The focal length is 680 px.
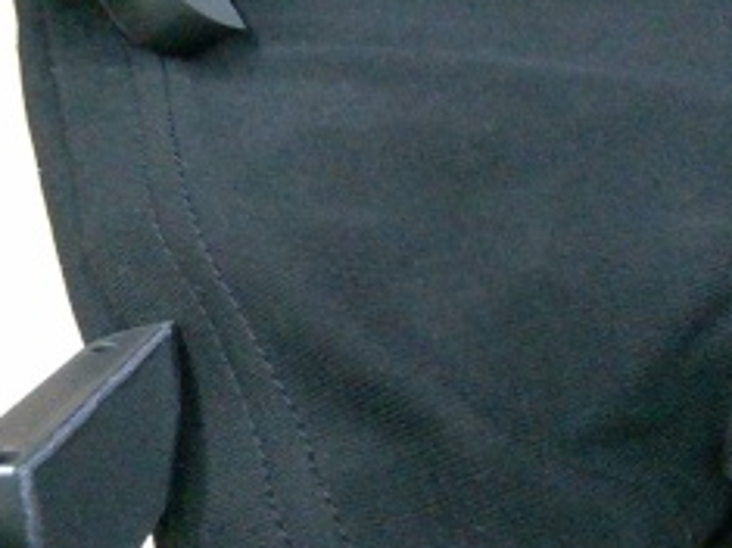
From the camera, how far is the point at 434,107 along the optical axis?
12.0cm

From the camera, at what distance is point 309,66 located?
0.420ft

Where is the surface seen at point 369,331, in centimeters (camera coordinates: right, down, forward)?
(0.1, 0.8, 9.4)

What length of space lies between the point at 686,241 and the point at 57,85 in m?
0.109

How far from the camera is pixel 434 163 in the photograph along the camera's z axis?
112 mm

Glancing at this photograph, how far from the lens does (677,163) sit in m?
0.113

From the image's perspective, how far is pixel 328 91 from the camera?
12.3 centimetres

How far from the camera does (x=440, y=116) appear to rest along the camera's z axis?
119 millimetres

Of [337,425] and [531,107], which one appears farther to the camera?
[531,107]

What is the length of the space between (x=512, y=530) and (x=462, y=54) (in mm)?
87

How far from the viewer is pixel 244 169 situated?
11.0cm

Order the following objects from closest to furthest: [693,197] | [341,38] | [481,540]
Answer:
[481,540], [693,197], [341,38]

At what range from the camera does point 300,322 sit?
94 millimetres

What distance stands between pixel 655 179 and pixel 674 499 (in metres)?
0.052

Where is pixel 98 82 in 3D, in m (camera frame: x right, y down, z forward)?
(-0.047, -0.034, 0.124)

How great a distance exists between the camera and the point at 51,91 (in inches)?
4.83

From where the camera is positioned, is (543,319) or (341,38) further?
(341,38)

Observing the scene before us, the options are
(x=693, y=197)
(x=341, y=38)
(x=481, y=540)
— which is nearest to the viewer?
(x=481, y=540)

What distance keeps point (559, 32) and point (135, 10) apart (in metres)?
0.079

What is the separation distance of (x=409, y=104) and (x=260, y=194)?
0.109 ft

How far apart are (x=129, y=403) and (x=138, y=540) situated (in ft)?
0.053

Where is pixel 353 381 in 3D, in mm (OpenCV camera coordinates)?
(-2, 15, 91)
